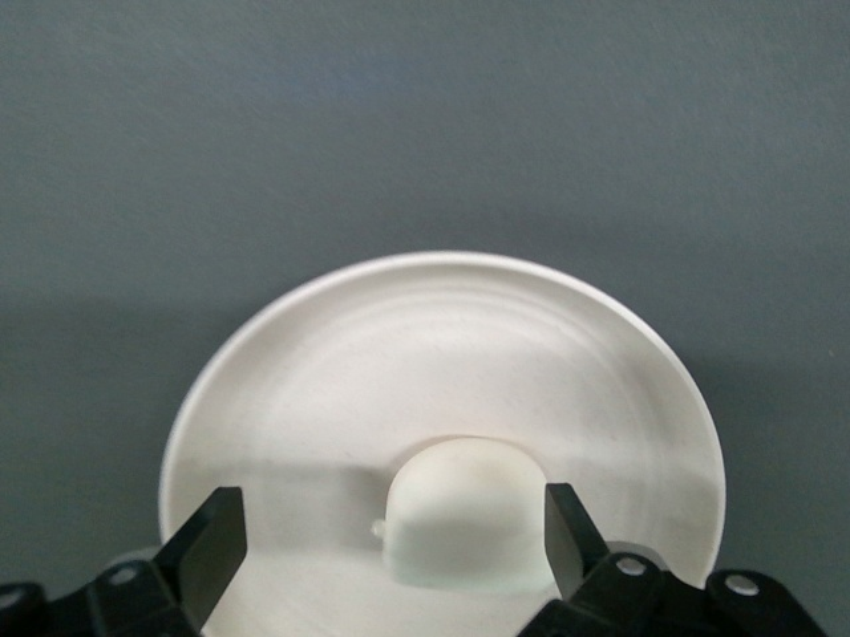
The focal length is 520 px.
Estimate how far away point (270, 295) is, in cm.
18.6
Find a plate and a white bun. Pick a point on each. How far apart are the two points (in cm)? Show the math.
Plate: pixel (399, 345), depth ≈ 18.5 cm
White bun: pixel (465, 520), depth ≈ 18.0 cm
Gap in the image plane ≈ 6.6 cm
Depth gap = 18.5 − 18.0 = 0.5 cm
Straight-line distance = √(gap in the image plane² + depth gap²) = √(6.6² + 0.5²) = 6.6 cm
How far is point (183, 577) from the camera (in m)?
0.115
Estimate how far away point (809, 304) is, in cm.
18.8
